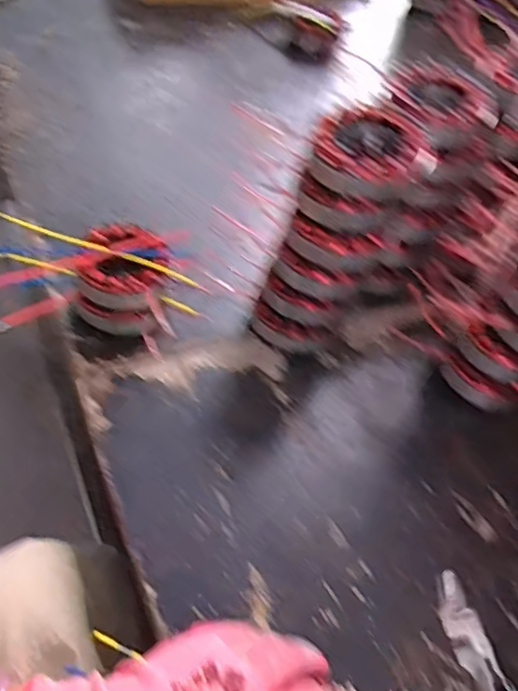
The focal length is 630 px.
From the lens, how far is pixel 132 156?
0.842 m

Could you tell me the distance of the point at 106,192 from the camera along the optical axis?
32.76 inches

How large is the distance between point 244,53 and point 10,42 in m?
0.367

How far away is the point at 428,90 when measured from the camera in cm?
55.9

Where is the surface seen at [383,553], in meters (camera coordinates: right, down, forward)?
(0.093, 0.157, 0.478)

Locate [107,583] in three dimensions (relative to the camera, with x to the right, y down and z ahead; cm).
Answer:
(-12.4, 19.6, 49.9)

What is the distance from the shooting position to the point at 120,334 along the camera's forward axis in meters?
0.550

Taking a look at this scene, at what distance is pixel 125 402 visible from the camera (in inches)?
19.83

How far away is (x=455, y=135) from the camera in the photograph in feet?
1.739

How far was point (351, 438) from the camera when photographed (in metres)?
0.548

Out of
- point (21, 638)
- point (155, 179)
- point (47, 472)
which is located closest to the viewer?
point (21, 638)

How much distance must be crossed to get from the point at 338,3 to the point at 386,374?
0.877 m

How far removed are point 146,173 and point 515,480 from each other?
1.972 feet

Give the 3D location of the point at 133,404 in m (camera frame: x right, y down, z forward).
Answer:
(-0.103, 0.049, 0.503)

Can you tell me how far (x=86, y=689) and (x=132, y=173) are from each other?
68.2 centimetres

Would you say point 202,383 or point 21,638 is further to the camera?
point 202,383

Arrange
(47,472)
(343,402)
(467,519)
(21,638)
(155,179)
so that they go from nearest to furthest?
(21,638) < (467,519) < (343,402) < (155,179) < (47,472)

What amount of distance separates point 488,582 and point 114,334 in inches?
14.10

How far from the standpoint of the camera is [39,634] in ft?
1.303

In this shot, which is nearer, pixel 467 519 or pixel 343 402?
pixel 467 519

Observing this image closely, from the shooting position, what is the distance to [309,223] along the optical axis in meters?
0.516

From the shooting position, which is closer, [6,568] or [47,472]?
[6,568]

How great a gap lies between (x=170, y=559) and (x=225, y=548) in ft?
0.140
